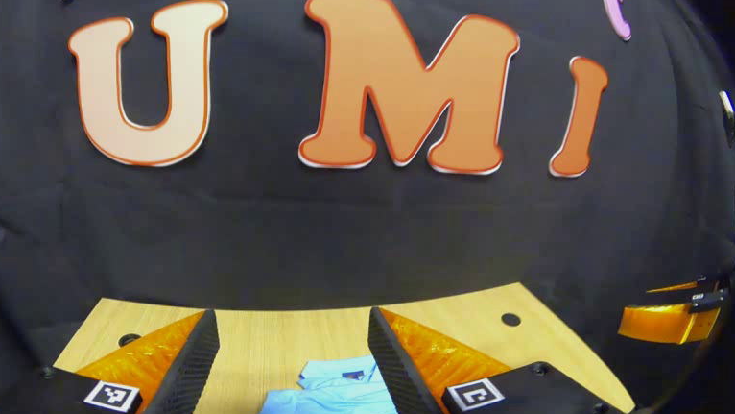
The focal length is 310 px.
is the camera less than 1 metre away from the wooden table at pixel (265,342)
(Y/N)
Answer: Y
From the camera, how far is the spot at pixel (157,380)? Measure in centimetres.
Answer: 6.8 centimetres
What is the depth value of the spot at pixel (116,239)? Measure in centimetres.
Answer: 46.4 centimetres
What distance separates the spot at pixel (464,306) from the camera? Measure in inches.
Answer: 28.2 inches
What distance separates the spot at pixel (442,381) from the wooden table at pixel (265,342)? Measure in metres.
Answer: 0.563 metres
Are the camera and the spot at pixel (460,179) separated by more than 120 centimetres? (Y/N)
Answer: N
